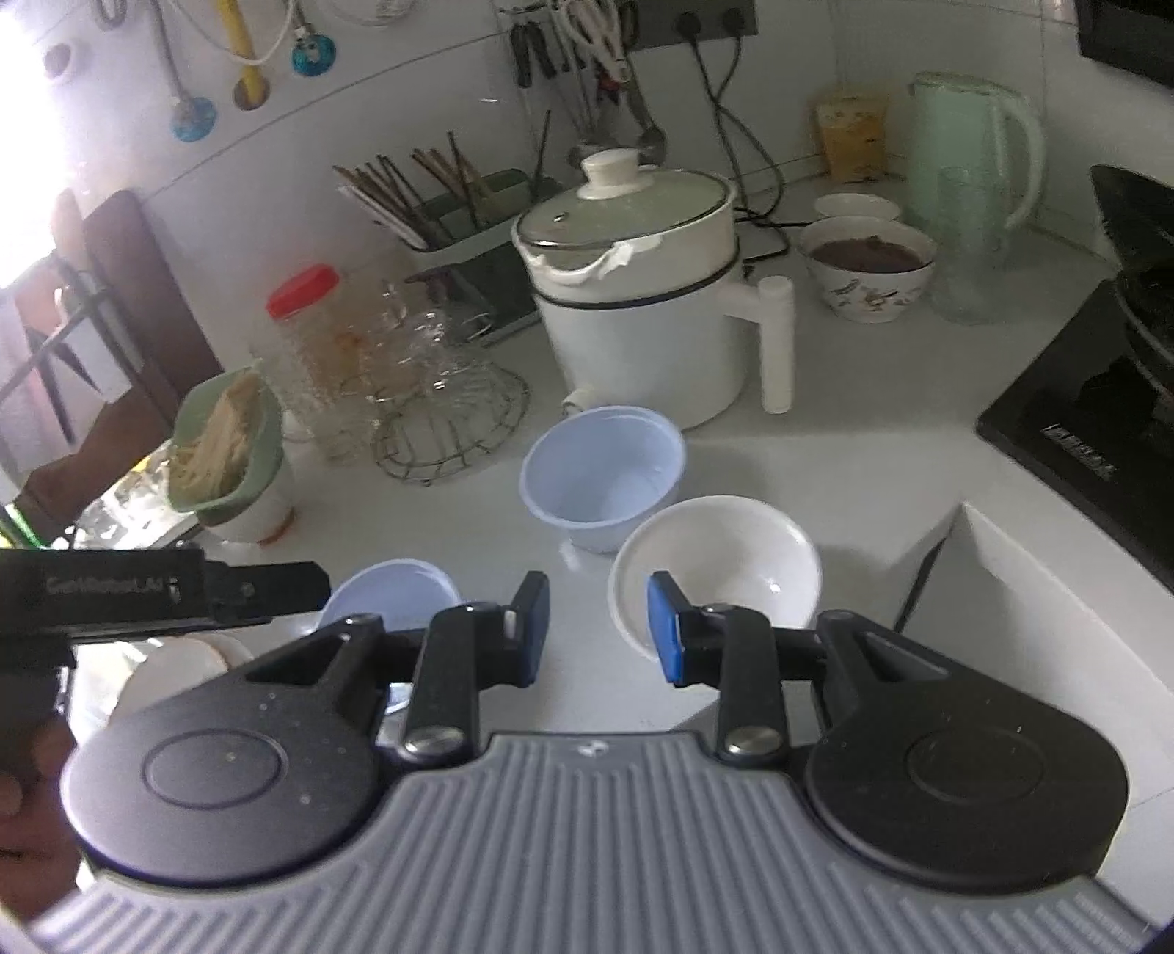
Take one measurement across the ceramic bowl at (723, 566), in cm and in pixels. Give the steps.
Real size ≈ 12.3 cm
Edges: (607, 598), (815, 546)
Apparent size = √((815 − 607)² + (598 − 546)²) = 214 px
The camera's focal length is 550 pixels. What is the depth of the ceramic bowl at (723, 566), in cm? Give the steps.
Depth = focal length × real size / apparent size = 550 × 12.3 / 214 = 31.6 cm
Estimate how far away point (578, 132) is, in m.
0.581
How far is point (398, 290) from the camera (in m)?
0.518
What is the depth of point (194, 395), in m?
0.446
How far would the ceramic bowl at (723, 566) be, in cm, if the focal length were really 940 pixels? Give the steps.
Depth = focal length × real size / apparent size = 940 × 12.3 / 214 = 54.0 cm
